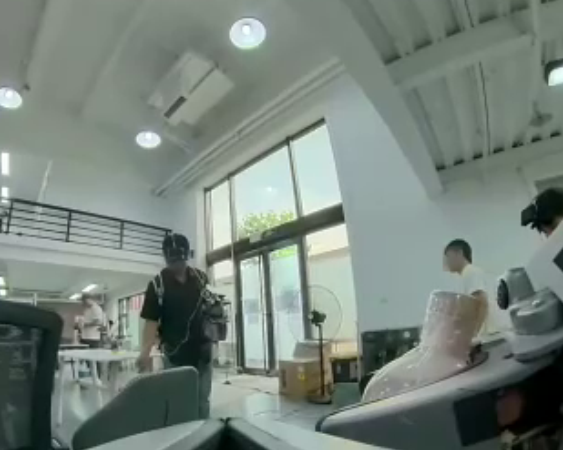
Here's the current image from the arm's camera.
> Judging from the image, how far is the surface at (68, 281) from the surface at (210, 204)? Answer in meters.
3.390 m
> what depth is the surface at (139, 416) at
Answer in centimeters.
50.7 cm
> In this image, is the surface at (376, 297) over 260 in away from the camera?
nope
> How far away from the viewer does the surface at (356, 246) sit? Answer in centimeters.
391.7 cm
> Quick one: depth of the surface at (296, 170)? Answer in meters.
5.001 m
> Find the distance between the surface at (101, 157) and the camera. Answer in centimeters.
468.5 cm
